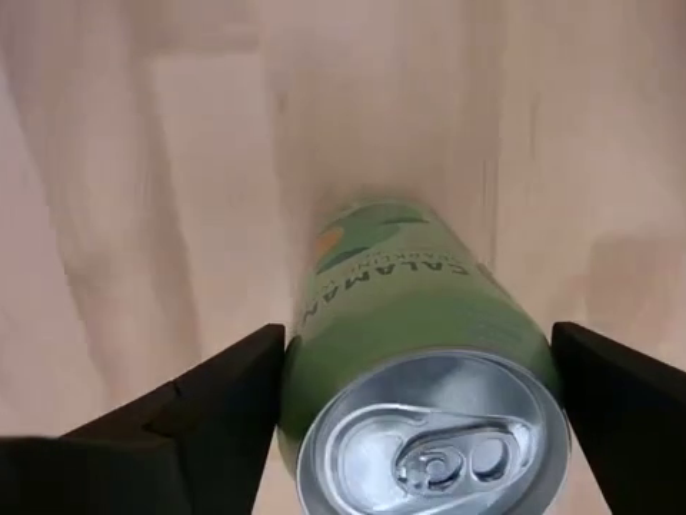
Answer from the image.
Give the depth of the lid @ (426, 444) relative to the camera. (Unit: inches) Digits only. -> 3.4
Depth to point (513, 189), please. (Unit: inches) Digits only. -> 7.4
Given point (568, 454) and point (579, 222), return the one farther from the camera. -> point (579, 222)
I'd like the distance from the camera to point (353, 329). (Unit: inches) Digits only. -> 3.6
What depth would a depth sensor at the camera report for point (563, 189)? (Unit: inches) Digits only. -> 7.4
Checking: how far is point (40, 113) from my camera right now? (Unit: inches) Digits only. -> 7.0
